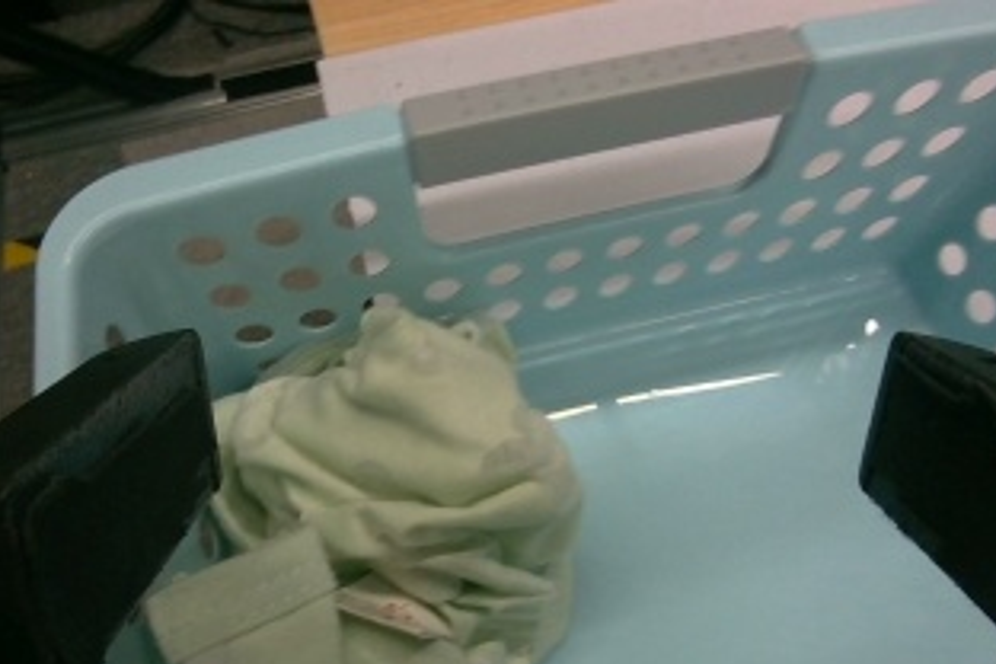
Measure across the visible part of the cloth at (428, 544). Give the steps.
Actual size ≈ 7.5 cm
Edges: (221, 523), (570, 560)
Size in the image = √((570 - 221)² + (560 - 523)²) = 351 px
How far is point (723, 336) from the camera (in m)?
0.20
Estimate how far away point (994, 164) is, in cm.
16.4
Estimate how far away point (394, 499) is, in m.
0.13
